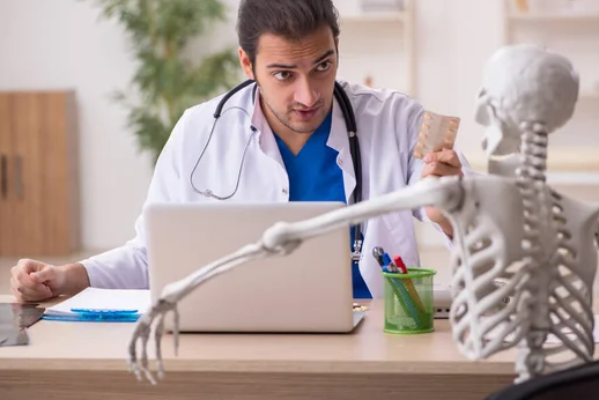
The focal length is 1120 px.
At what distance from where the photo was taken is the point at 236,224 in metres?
1.84

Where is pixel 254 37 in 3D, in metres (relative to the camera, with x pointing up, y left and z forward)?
(0.36, 0.10, 2.46)

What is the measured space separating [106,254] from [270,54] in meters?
0.56

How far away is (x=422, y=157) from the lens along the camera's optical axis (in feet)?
6.60

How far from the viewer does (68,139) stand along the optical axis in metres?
7.04

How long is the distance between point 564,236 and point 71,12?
6178 mm

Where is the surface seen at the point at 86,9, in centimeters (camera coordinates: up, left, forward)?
(121, 136, 716)

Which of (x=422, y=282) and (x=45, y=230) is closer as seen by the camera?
(x=422, y=282)

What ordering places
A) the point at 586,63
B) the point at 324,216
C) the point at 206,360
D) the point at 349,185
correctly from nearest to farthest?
the point at 324,216 < the point at 206,360 < the point at 349,185 < the point at 586,63

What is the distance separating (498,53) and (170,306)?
548mm

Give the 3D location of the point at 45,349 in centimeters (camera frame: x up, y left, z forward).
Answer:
(-24, 41, 184)

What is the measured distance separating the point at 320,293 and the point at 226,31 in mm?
5427

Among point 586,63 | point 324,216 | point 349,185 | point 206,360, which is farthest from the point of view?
point 586,63

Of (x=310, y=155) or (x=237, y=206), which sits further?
(x=310, y=155)

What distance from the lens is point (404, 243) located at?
2568mm

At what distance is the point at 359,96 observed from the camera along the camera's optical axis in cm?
271

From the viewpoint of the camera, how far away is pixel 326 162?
2632 mm

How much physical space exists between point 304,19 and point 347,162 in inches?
14.8

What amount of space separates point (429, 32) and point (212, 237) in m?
5.38

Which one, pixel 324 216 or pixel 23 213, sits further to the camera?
pixel 23 213

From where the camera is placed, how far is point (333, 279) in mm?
1845

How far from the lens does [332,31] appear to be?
246cm

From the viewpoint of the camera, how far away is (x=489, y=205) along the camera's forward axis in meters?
1.35
